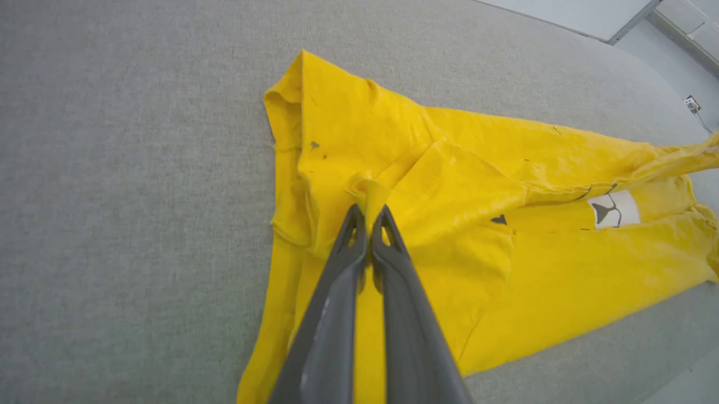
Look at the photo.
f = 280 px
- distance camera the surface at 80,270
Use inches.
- 4.7 inches
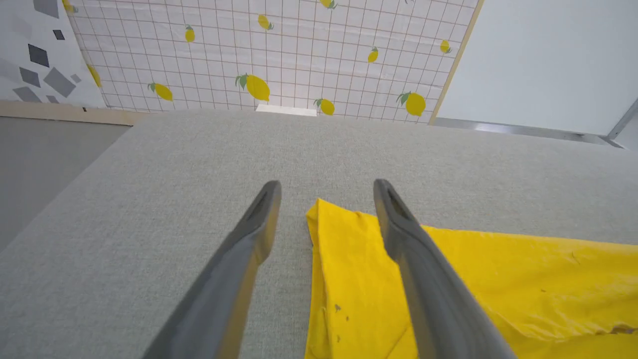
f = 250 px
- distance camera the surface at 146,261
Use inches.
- 7.4 inches
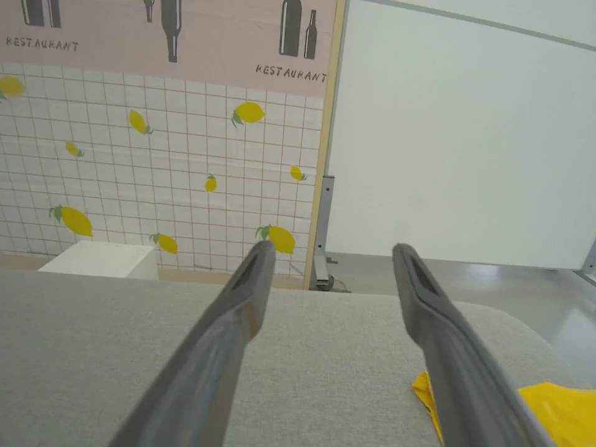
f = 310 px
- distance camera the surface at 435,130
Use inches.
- 38.1 inches
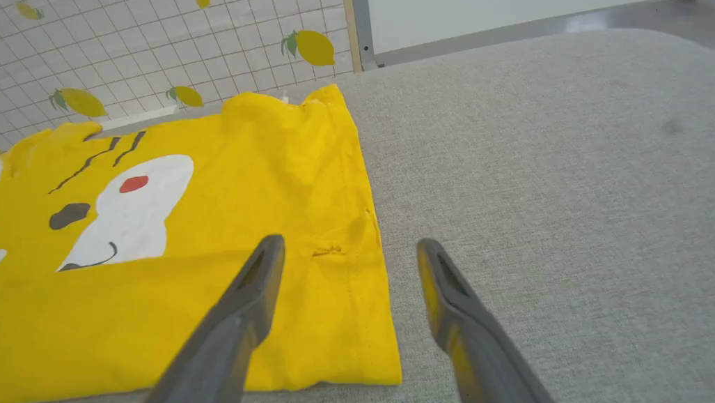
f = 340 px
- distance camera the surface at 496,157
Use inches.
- 9.4 inches
